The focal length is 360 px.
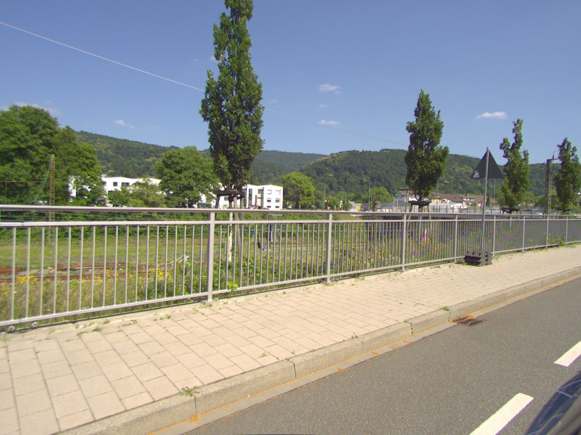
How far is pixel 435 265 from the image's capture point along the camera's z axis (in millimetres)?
8978

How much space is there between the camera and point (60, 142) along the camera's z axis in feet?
230

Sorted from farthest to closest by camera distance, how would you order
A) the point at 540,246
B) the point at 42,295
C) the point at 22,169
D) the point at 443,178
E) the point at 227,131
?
the point at 22,169, the point at 42,295, the point at 540,246, the point at 443,178, the point at 227,131

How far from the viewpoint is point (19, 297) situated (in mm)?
28825

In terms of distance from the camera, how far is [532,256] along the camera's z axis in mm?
11387

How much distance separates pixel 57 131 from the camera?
7292cm

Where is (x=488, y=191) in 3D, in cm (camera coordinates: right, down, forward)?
(523, -67, 971)

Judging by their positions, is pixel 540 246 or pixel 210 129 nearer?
pixel 210 129

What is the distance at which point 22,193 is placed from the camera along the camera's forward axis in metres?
65.6

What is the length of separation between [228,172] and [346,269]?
3256 mm

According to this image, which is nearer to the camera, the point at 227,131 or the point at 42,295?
the point at 227,131

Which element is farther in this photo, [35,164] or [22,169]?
[35,164]

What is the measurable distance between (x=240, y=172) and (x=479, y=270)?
584 centimetres

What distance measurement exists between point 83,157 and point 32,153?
31.1 ft

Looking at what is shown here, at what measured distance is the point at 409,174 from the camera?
12029 millimetres

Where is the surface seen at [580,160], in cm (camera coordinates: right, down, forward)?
(1575, -300, 2014)

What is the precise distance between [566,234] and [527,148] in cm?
391

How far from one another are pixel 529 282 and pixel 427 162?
17.5 feet

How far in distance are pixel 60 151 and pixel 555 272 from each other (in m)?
80.3

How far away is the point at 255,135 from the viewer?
24.0ft

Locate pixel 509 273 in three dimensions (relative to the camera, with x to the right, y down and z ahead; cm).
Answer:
(489, 121, 824)

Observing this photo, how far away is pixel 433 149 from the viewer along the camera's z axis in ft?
38.7

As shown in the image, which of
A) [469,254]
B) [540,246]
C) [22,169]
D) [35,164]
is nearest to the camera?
[469,254]
